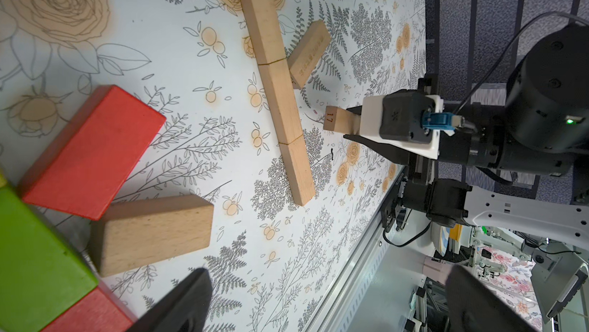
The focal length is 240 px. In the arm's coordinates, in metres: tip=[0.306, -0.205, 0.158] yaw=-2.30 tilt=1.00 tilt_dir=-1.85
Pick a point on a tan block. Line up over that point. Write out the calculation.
Tan block: at (145, 231)
Where the gripper would land: (190, 214)
Error right in the picture: about -0.026 m
Error up in the picture: about -0.001 m
Picture right, in the arm's axes = (cos(yaw), sin(yaw)) = (cos(-2.30), sin(-2.30)) = (-0.666, -0.746)
Picture up, in the arm's axes = (-sin(yaw), cos(yaw)) = (0.746, -0.666)
Move = error right * picture right + error up * picture up = -0.026 * (-0.666, -0.746) + (-0.001) * (0.746, -0.666) = (0.017, 0.020) m
Goal = tip + move = (0.306, -0.205) + (0.017, 0.020) = (0.323, -0.185) m
Length of the move = sqrt(0.017^2 + 0.020^2) = 0.026 m
Lined up before moving (within 0.02 m)? 0.026 >= 0.02, so no
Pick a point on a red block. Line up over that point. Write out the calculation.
Red block: at (73, 182)
Where the gripper would land: (190, 214)
Error right in the picture: about -0.052 m
Error up in the picture: about 0.031 m
Picture right, in the arm's axes = (cos(yaw), sin(yaw)) = (cos(-2.30), sin(-2.30)) = (-0.666, -0.746)
Picture up, in the arm's axes = (-sin(yaw), cos(yaw)) = (0.746, -0.666)
Move = error right * picture right + error up * picture up = -0.052 * (-0.666, -0.746) + 0.031 * (0.746, -0.666) = (0.058, 0.018) m
Goal = tip + move = (0.306, -0.205) + (0.058, 0.018) = (0.364, -0.187) m
Length of the move = sqrt(0.058^2 + 0.018^2) = 0.061 m
Lined up before moving (within 0.02 m)? 0.061 >= 0.02, so no
